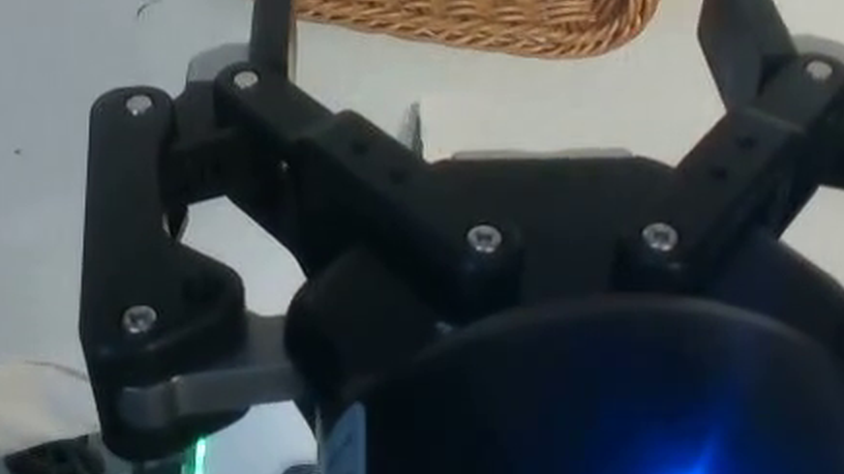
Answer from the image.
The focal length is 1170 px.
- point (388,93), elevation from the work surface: 0.0 in
